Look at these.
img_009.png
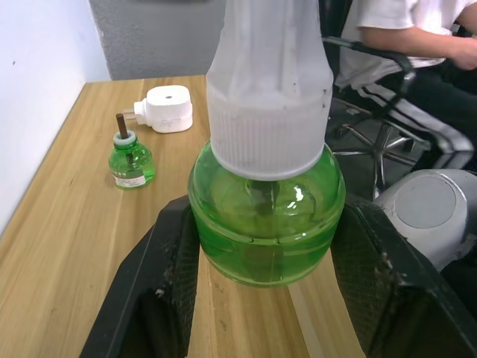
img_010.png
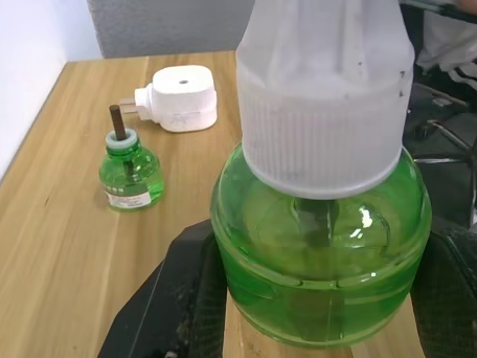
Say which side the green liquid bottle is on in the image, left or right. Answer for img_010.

left

